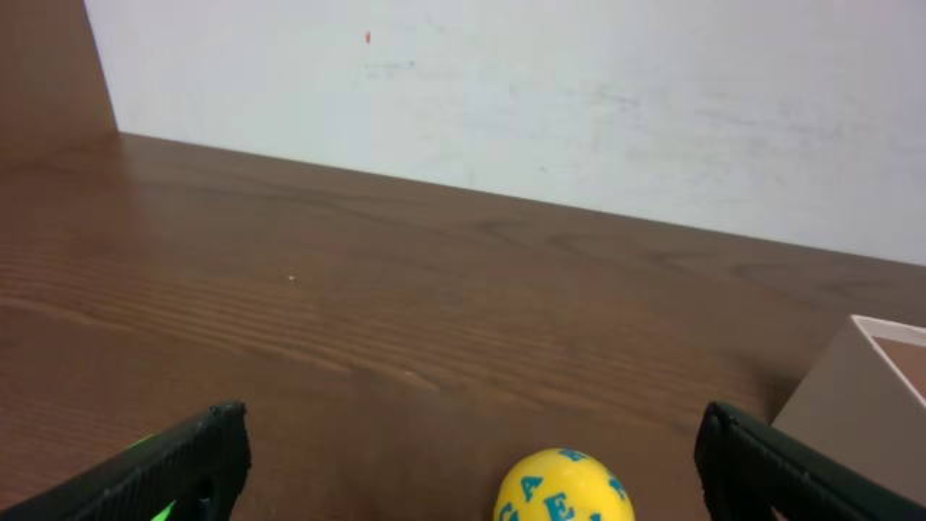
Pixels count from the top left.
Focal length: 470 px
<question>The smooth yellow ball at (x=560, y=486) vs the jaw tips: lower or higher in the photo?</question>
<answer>Lower.</answer>
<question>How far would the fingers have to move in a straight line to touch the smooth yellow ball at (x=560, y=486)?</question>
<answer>About 0.132m.</answer>
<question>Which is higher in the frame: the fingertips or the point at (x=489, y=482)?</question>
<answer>The fingertips.</answer>
